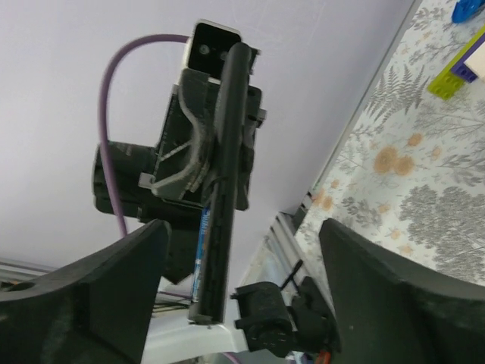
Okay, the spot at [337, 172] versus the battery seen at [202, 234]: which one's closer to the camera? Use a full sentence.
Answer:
The spot at [337, 172] and the battery seen at [202, 234] differ in depth, and the closer of them is the battery seen at [202, 234].
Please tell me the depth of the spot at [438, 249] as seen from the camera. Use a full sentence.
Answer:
Relative to the camera, the spot at [438, 249] sits at a depth of 37.2 centimetres.
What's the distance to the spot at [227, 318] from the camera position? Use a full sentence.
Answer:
From the viewpoint of this photo, the spot at [227, 318] is 44.2 centimetres away.
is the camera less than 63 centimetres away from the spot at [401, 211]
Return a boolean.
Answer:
True
